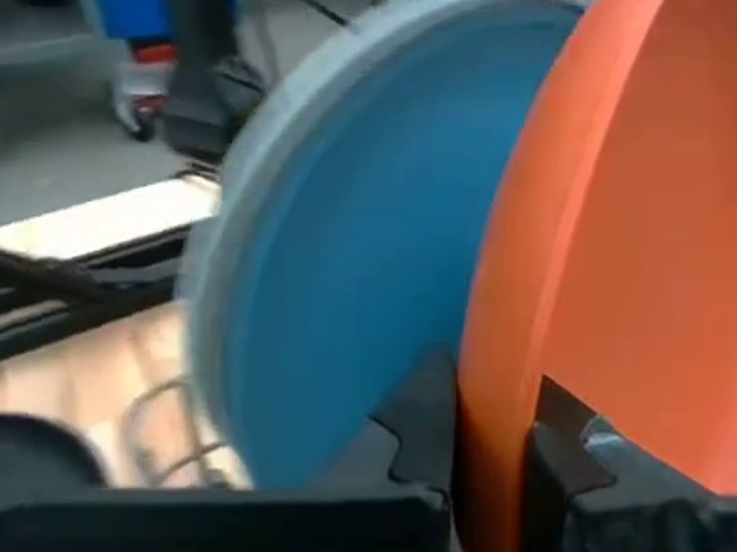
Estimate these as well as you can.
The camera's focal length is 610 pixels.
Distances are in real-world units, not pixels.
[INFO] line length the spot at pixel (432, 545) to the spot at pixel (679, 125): 13.5 cm.
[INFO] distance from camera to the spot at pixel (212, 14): 40.9 cm.
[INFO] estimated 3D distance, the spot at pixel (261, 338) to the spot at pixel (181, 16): 28.6 cm.
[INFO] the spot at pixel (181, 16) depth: 40.7 cm.
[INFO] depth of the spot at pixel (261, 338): 21.7 cm.
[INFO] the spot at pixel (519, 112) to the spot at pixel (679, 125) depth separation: 11.6 cm.
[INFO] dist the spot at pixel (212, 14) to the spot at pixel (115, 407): 27.8 cm.
